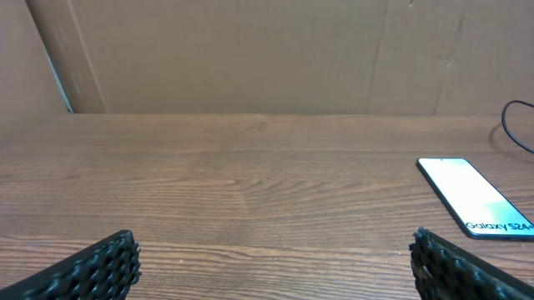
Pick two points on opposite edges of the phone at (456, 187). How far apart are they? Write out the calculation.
Physical size ≈ 15.0 cm
Opposite edges: (427, 158), (509, 238)
Size in the image = √((509 - 427)² + (238 - 158)²) = 115 px
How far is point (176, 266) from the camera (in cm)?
28.1
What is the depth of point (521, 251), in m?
0.283
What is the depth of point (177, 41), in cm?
57.0
